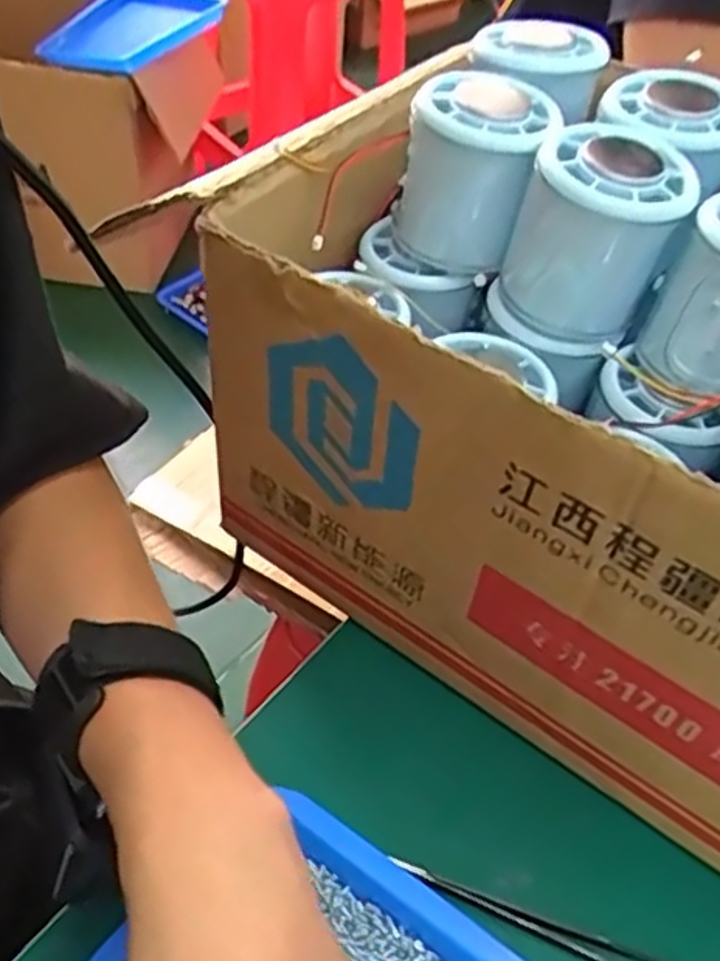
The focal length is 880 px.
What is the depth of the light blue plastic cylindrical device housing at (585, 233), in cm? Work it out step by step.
Edges: (647, 128), (532, 329)
Actual size: about 8.9 cm
Size in the image = sqrt((647 - 532)^2 + (329 - 128)^2) = 232 px
Distance = focal length * actual size / size in the image = 880 * 8.9 / 232 = 33.8 cm
